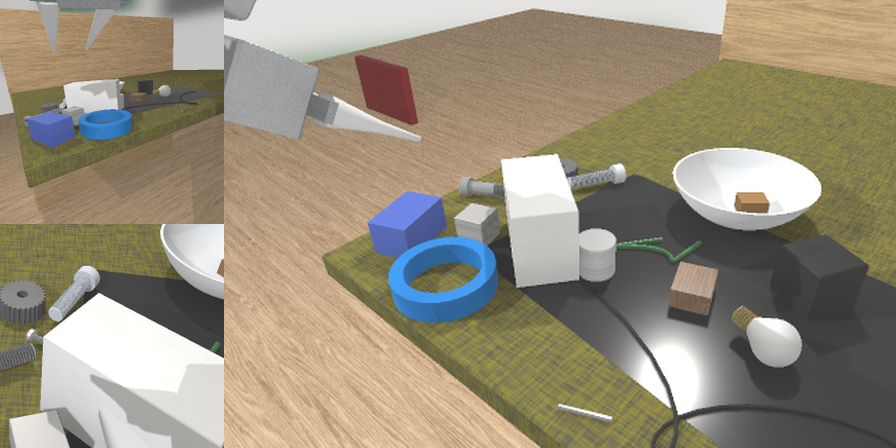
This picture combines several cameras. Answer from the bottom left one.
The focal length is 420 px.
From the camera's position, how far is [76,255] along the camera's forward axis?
49.3cm

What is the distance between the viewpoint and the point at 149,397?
250mm

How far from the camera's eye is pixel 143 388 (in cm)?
25.4

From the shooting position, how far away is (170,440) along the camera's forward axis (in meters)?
0.255

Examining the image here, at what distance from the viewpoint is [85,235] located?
0.527 m

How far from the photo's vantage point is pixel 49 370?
0.291 metres

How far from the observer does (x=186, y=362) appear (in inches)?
10.80
